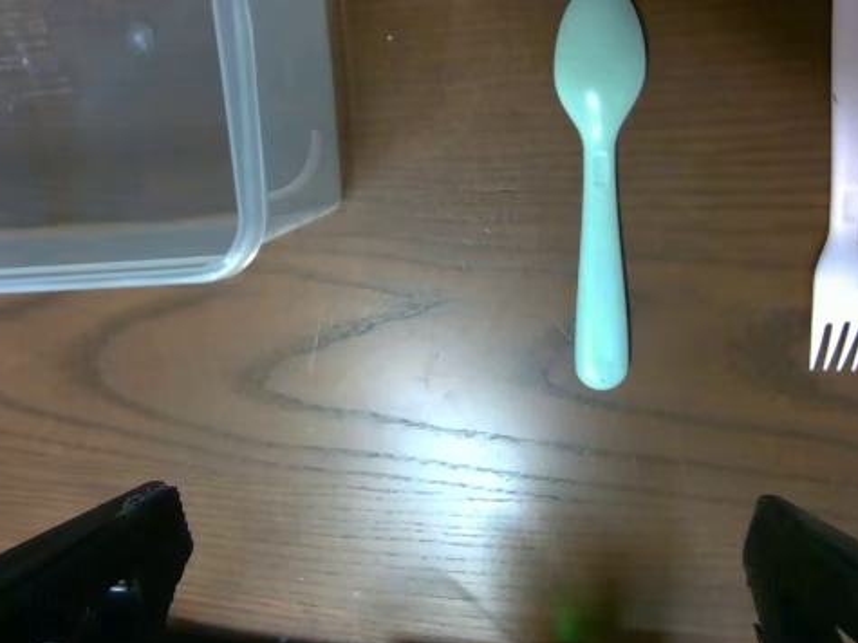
### Which is positioned farther from the gripper's fingertips, the fork @ <849, 288> or the container @ <111, 127>?
the container

### With this view, which vertical direction should the gripper go to avoid bumping into the teal spoon @ <600, 53>?
down

### Based on the image, should the gripper go right or left to line up with the teal spoon @ <600, 53>?
right

